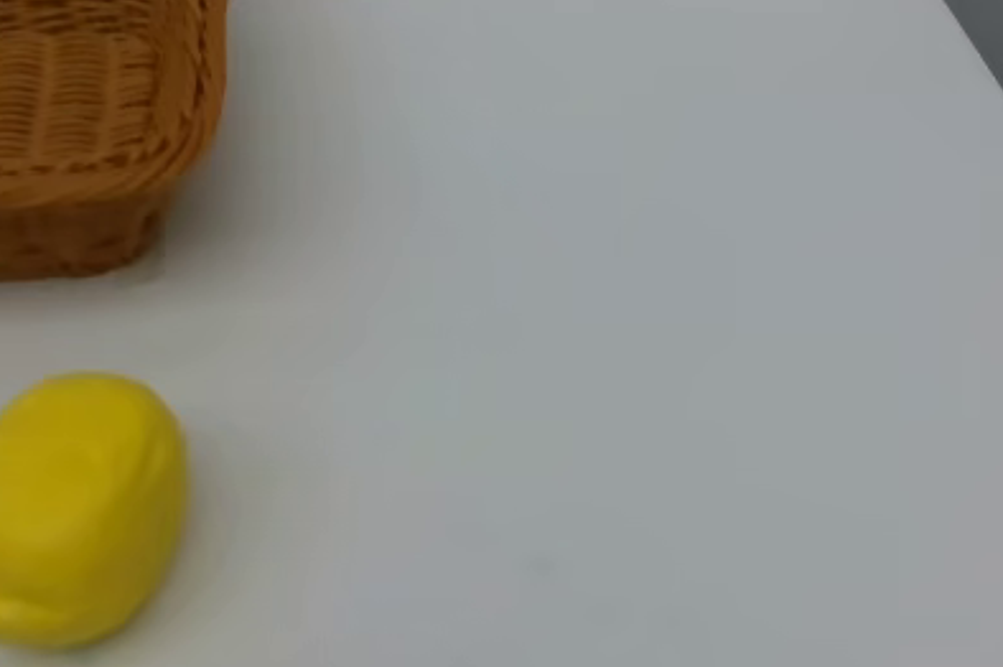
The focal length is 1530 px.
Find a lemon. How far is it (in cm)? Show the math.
Pixel: (67, 500)
Endpoints: (66, 375), (66, 645)
Apparent span = 645 − 375 = 270 px
Real span ≈ 7.8 cm
Distance = focal length × real span ÷ apparent span = 1530 × 7.8 ÷ 270 = 44.2 cm
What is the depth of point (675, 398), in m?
0.501
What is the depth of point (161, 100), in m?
0.560
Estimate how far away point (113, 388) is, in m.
0.440
